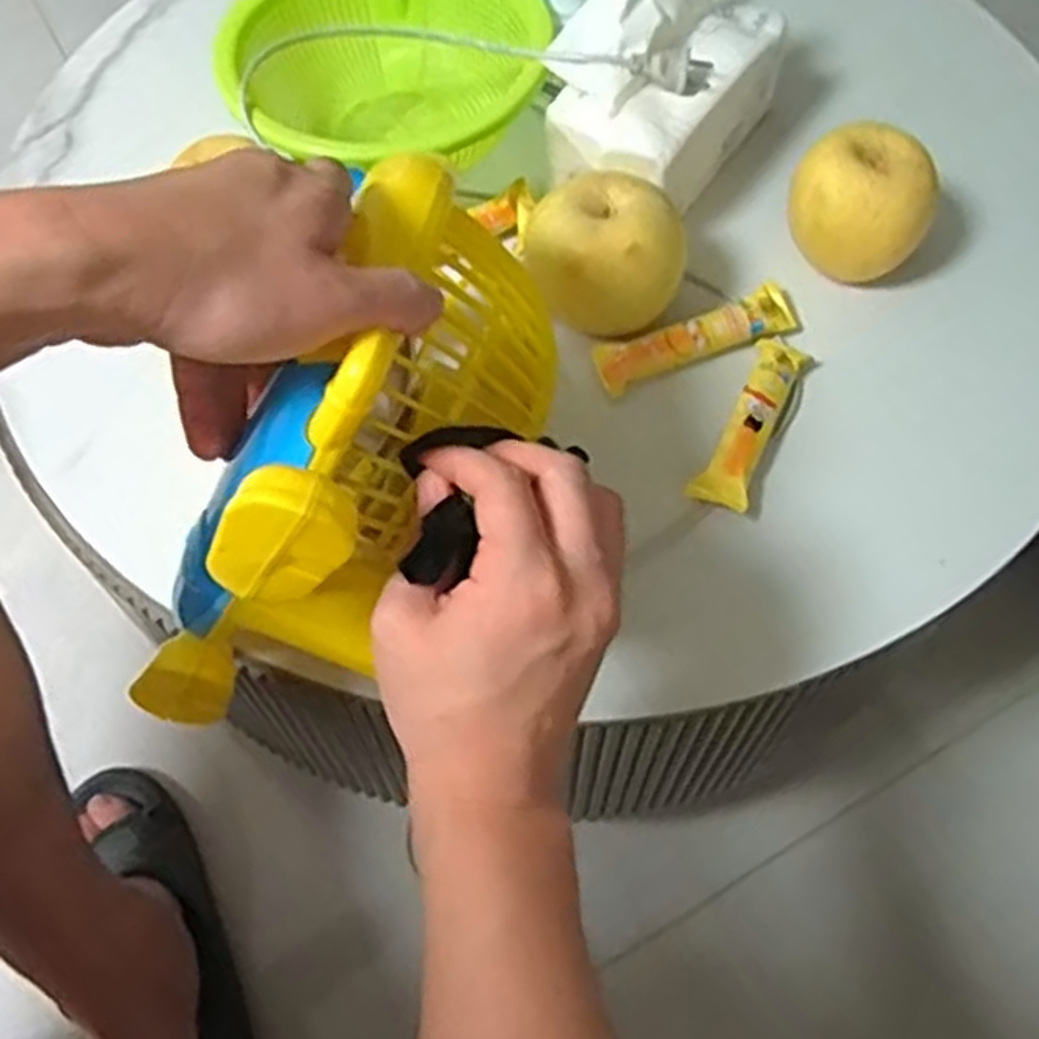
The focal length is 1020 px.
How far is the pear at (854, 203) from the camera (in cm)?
66.2
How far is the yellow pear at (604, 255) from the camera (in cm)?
63.4
